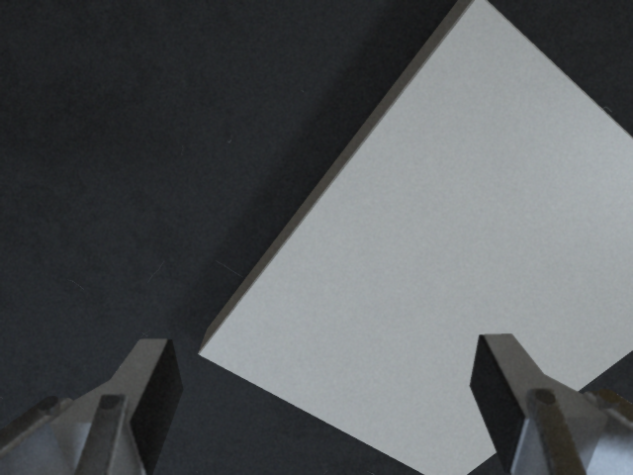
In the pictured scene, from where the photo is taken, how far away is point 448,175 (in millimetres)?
211

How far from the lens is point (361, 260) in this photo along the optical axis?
0.759ft

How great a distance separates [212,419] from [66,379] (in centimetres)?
10.5

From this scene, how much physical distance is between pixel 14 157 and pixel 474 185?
0.799ft

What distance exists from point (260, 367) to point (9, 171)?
18.0 centimetres

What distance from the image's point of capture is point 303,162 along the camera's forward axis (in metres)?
0.235

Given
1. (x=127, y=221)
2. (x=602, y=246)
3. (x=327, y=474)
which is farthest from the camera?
(x=327, y=474)

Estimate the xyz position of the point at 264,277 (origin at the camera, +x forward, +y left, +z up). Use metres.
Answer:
(0.236, 0.028, -0.022)

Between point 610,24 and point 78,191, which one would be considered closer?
point 610,24

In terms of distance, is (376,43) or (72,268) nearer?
(376,43)

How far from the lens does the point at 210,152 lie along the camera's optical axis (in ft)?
0.765

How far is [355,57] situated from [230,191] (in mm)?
96

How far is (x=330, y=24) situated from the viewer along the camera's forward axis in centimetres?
20.6

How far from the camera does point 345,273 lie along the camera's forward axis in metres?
0.235

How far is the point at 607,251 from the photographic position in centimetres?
22.8

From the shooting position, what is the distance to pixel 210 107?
0.731ft

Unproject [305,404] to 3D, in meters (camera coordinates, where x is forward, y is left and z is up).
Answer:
(0.277, 0.007, -0.107)
